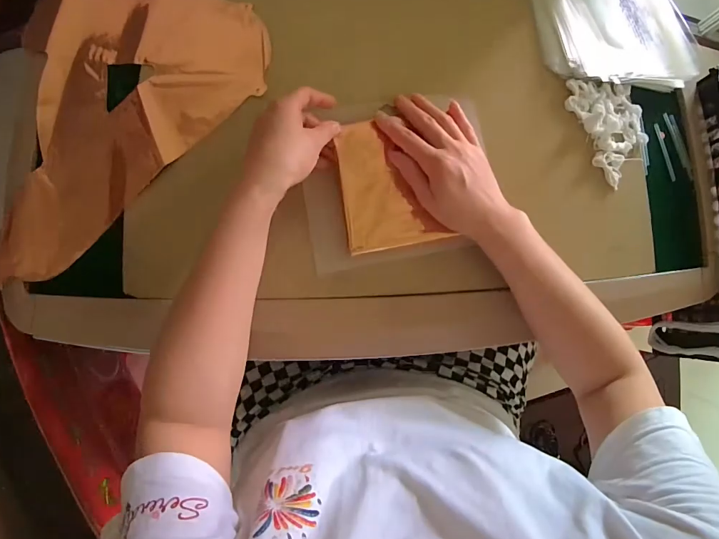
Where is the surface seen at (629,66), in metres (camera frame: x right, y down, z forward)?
(0.344, -0.252, 0.437)

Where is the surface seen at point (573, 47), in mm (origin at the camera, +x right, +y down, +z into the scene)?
(259, -265, 436)

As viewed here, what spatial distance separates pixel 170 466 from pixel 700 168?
0.683 meters

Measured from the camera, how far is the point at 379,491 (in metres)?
0.288

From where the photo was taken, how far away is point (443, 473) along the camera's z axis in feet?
0.972

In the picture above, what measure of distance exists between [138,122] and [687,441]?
57.9 cm

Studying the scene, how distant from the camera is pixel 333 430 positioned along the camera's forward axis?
36.0 cm

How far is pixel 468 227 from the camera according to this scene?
1.263 feet

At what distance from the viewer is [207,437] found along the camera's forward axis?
12.26 inches

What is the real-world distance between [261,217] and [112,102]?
10.13 inches

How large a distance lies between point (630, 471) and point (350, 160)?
0.359m

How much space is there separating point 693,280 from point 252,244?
529mm

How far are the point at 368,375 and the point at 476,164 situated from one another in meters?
0.285

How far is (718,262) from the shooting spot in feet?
1.497

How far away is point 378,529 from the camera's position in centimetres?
25.2

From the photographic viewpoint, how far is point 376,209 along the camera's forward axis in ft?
1.342

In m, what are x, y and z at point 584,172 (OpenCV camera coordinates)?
(0.256, -0.106, 0.444)

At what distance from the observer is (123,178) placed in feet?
1.313
